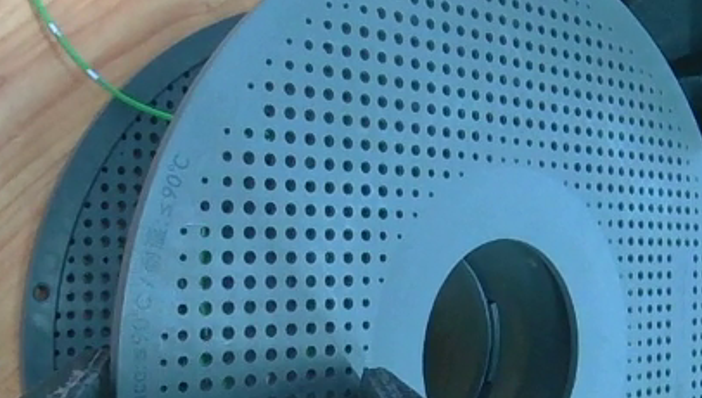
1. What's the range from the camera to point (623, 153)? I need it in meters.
It's about 0.210 meters away.
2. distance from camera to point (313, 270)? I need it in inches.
Somewhere near 5.8 inches.
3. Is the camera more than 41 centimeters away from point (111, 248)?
no
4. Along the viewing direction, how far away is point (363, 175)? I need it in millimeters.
Looks like 157 millimeters.
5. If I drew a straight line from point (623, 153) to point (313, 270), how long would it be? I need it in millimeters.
My estimate is 103 millimeters.
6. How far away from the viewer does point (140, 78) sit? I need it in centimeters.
Close to 19.6 centimeters.
